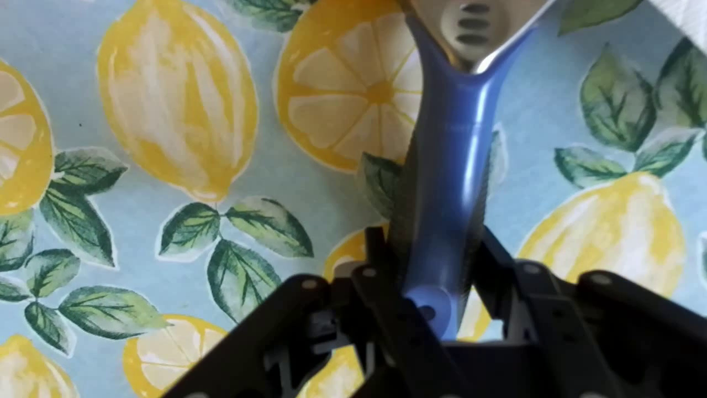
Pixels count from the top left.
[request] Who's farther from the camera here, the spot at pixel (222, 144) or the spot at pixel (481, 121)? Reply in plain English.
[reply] The spot at pixel (222, 144) sits farther back.
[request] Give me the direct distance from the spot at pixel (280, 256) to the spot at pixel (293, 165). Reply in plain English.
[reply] About 4.6 cm apart.
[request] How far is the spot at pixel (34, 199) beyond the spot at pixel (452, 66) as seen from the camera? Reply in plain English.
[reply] That's about 7.0 cm.
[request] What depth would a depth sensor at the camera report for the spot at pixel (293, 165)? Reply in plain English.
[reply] The spot at pixel (293, 165) sits about 17.9 cm away.
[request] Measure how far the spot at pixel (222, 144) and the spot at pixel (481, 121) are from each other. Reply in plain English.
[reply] 11.0 cm or so.
